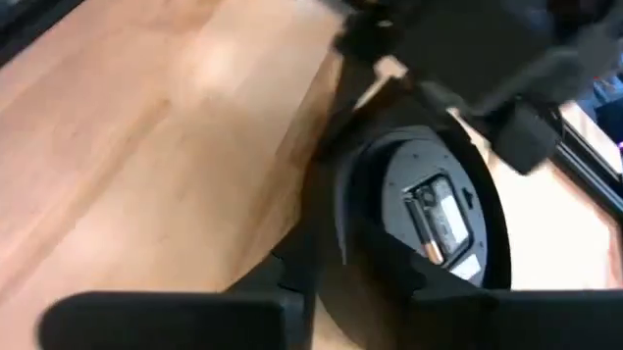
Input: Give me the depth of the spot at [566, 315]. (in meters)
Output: 0.04 m.
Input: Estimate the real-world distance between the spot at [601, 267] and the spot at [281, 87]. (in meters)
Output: 0.52 m.
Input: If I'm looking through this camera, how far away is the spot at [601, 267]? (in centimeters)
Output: 45 cm.
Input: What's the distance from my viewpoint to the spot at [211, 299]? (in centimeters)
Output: 3 cm.
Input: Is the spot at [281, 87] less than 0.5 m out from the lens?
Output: Yep.
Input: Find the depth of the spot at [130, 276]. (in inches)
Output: 7 in.
